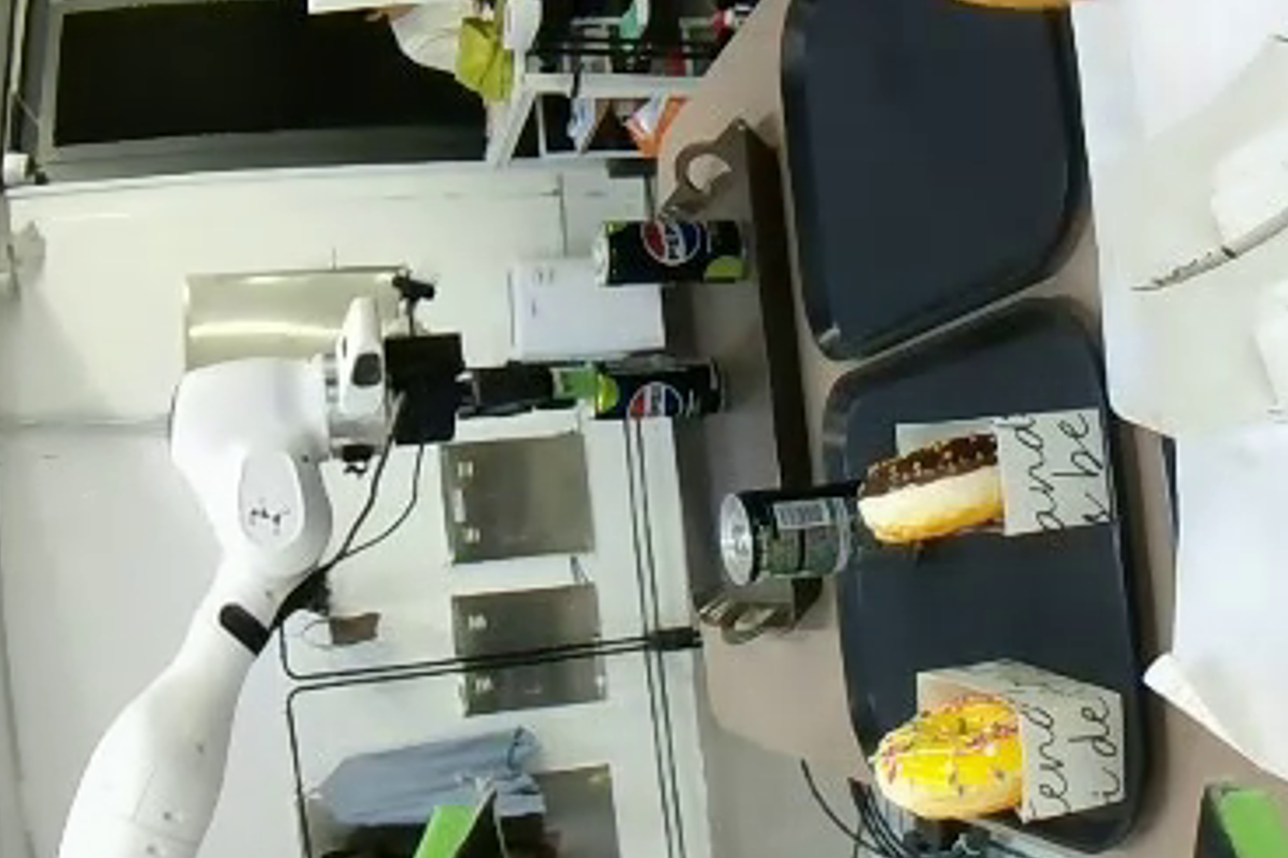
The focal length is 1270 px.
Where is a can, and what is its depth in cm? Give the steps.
Pixel: (635, 250)
Edges: (596, 252), (742, 247)
Size in pixels = sqrt((742 - 596)^2 + (252 - 247)^2) = 146 px
Actual size: about 11.6 cm
Distance = focal length * actual size / size in pixels = 1270 * 11.6 / 146 = 100.9 cm
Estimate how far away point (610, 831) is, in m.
4.784
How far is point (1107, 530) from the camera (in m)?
0.565
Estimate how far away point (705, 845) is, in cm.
489.0
